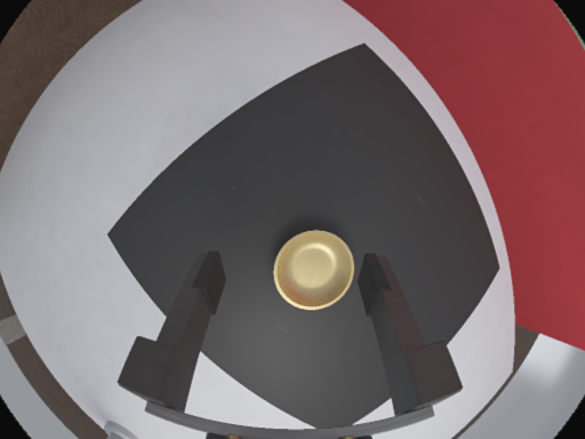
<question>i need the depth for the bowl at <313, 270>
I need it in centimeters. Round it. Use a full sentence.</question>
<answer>The bowl at <313, 270> is at a depth of 21 cm.</answer>
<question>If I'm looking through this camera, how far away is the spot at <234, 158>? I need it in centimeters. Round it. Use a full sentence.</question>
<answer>The estimated depth of the spot at <234, 158> from the camera is 21 cm.</answer>
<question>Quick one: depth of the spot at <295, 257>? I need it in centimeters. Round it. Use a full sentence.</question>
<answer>The estimated depth of the spot at <295, 257> from the camera is 21 cm.</answer>
